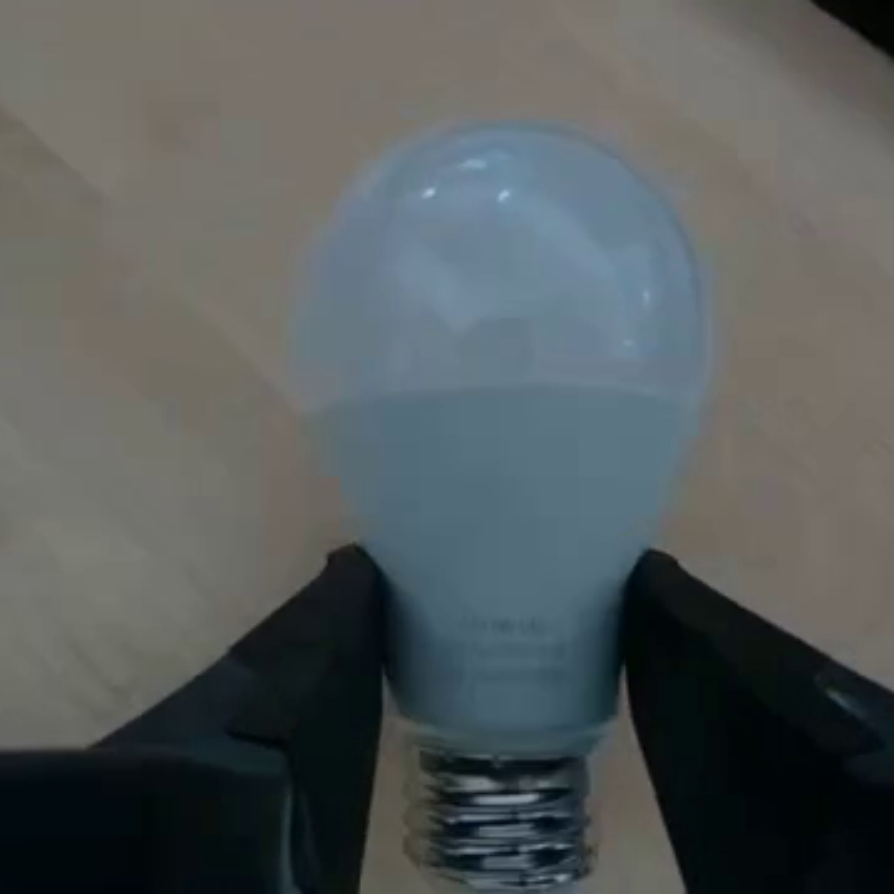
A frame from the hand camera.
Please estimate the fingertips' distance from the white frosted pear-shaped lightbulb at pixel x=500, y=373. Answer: 31mm.
